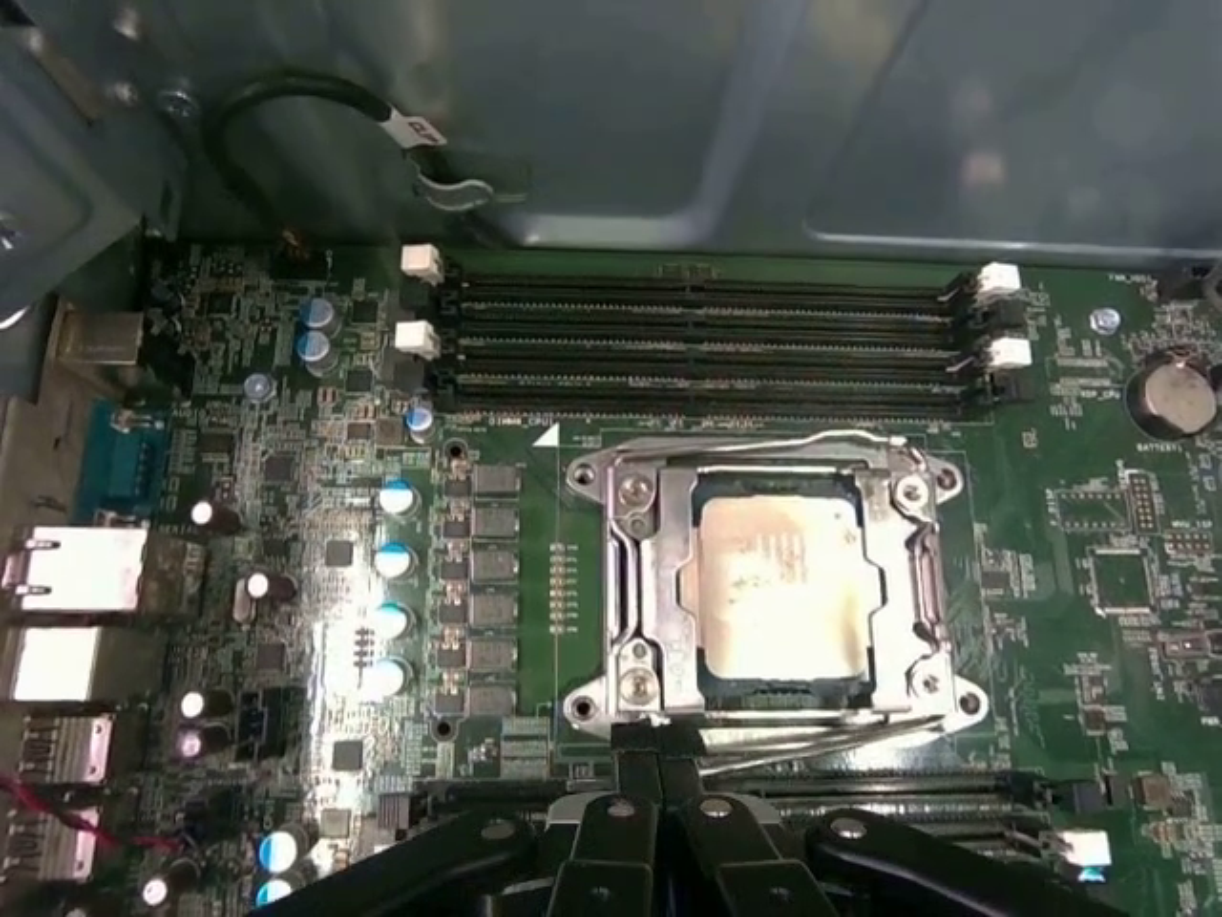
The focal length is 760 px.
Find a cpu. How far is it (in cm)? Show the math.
Location: (783, 583)
Edges: (781, 495), (781, 681)
Span in pixels = 681 - 495 = 186 px
Actual span ≈ 4.4 cm
Distance from the camera = focal length * actual span / span in pixels = 760 * 4.4 / 186 = 18.0 cm
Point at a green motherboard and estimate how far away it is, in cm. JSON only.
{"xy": [327, 383], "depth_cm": 19.4}
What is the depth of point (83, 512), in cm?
17.1
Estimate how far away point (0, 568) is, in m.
0.148
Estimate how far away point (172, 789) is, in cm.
16.8
